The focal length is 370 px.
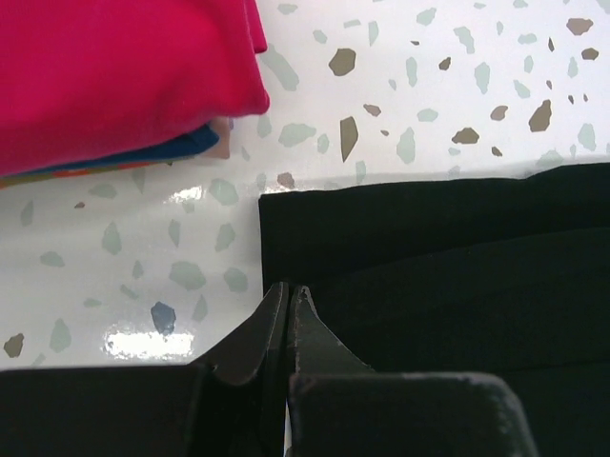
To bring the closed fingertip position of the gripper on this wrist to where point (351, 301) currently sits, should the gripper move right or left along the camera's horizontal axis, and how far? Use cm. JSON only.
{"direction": "right", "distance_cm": 3.1}

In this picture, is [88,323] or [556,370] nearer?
[88,323]

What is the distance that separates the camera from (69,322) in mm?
194

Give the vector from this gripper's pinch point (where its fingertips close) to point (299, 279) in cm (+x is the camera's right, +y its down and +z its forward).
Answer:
(0.2, 0.3, 6.7)

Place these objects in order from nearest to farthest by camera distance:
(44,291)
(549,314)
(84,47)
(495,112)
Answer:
(84,47), (44,291), (549,314), (495,112)

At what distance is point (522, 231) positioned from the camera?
239mm

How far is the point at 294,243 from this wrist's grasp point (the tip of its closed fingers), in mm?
68

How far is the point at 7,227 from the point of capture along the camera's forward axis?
0.188 meters

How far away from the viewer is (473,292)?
0.216 m

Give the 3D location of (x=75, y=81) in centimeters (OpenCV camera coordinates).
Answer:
(-6.6, -4.2, 10.2)

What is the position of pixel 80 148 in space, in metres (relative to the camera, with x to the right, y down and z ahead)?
(-0.075, -0.027, 0.119)

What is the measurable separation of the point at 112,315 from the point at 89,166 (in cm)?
8.8

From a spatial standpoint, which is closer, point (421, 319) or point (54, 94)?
point (54, 94)

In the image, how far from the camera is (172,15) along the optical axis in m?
0.105

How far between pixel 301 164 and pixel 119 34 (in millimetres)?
126

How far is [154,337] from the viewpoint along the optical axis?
20.2 cm

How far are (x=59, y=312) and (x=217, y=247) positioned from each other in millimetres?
88

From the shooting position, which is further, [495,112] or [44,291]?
[495,112]

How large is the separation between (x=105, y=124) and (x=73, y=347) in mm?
138

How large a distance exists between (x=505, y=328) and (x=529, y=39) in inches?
7.47

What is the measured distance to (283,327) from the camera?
100 millimetres

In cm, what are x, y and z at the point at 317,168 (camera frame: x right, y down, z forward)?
(0.4, -3.7, 21.8)

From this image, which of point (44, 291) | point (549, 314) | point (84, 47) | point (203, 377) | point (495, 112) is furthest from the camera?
point (495, 112)

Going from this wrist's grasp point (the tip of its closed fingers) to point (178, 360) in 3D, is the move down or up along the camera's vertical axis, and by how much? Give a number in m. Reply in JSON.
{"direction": "down", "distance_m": 0.047}

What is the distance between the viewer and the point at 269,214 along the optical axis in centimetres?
21.2

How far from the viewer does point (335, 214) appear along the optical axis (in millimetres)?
218

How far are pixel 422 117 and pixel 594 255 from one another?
135 millimetres
